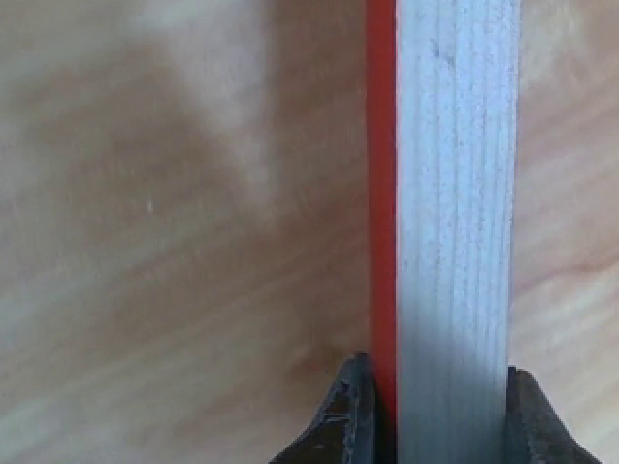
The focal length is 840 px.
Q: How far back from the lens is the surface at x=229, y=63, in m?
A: 0.130 metres
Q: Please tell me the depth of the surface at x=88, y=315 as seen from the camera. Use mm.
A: 136 millimetres
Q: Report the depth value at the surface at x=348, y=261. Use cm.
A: 14.4 centimetres
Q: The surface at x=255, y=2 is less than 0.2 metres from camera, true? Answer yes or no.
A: yes
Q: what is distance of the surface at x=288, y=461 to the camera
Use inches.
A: 3.9 inches
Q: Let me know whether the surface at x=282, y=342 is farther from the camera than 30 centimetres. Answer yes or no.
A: no
